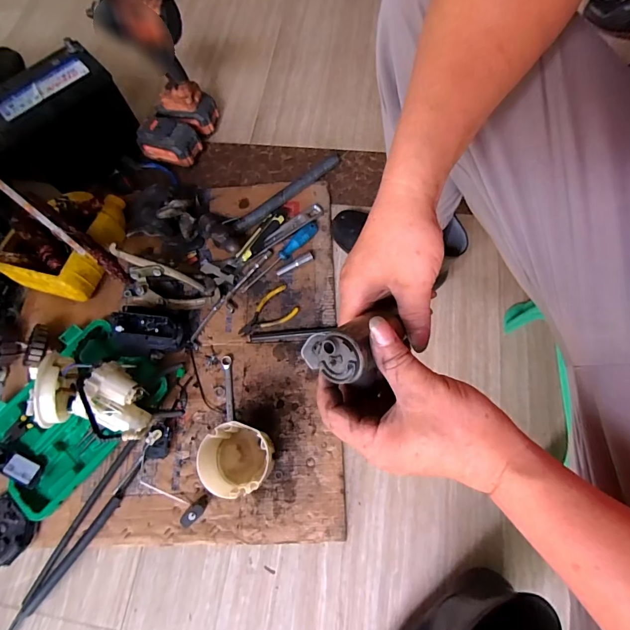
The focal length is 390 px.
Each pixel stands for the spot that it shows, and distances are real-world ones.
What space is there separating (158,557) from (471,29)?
2.574ft

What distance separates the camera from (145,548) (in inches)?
25.17

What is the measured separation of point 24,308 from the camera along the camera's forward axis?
783 millimetres

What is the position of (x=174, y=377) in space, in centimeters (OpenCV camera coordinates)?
(-25.5, 11.4, 71.7)

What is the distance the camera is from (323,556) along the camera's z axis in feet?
2.00

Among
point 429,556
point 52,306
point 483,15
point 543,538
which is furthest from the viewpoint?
point 52,306

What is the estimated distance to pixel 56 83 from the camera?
29.80 inches

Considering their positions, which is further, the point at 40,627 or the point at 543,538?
the point at 40,627

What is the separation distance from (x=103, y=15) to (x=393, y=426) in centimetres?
85.3

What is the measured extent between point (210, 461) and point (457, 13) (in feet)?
2.10

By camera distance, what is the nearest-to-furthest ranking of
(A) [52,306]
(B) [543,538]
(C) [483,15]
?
(B) [543,538]
(C) [483,15]
(A) [52,306]

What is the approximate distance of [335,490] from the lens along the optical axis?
63.8 cm

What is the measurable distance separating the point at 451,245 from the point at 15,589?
0.91 meters

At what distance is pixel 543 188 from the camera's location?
1.133 feet

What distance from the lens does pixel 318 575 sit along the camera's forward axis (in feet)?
1.99

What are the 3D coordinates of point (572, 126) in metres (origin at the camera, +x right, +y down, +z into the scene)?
(0.224, -0.164, 0.342)

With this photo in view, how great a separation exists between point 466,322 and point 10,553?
86.2cm

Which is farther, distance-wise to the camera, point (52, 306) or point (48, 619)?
point (52, 306)

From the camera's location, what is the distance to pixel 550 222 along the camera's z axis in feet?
1.12

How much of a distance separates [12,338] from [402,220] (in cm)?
80.0

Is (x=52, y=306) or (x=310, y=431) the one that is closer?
(x=310, y=431)

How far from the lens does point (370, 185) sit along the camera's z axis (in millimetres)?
869

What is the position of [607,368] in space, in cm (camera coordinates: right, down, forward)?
(22.9, 4.2, 30.8)
